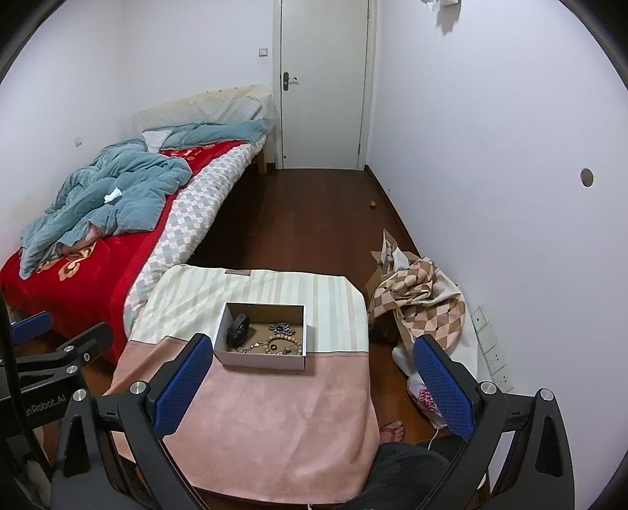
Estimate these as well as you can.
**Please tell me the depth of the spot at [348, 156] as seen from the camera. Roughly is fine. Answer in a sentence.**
It's about 91 inches away.

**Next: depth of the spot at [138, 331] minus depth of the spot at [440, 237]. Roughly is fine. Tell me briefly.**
Estimated -23 inches.

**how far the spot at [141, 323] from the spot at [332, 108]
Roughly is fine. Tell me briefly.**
Somewhere around 90 inches.

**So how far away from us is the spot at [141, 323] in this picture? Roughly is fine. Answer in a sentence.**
The camera is 20 inches from the spot at [141, 323].

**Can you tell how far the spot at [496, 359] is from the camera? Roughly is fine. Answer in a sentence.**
It's about 24 inches away.

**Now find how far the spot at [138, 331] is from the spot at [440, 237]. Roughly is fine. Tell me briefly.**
~49 inches

